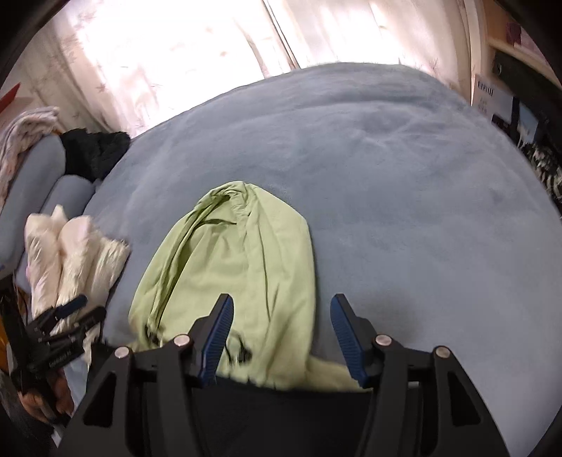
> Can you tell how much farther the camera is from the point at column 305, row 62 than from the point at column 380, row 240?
Around 16.4 in.
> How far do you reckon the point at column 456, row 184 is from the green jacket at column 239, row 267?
Around 13.1 in.
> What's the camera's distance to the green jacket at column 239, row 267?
Around 10.0 in.
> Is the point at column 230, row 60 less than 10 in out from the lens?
No.
